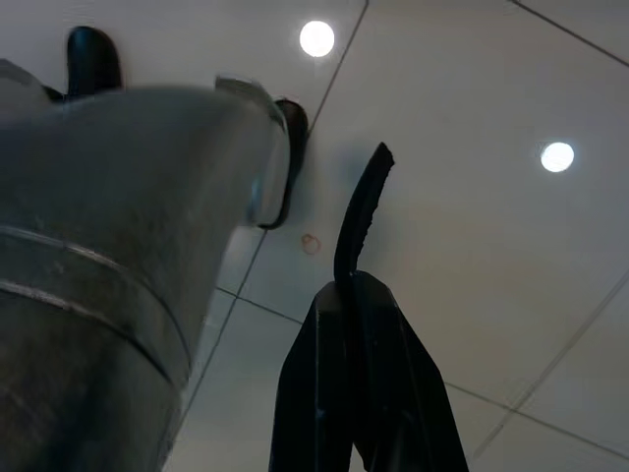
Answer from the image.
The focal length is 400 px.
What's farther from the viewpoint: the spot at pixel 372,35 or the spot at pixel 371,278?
The spot at pixel 372,35.
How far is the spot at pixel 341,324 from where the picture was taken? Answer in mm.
About 81 mm.
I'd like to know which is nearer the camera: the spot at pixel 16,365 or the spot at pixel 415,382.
The spot at pixel 415,382.
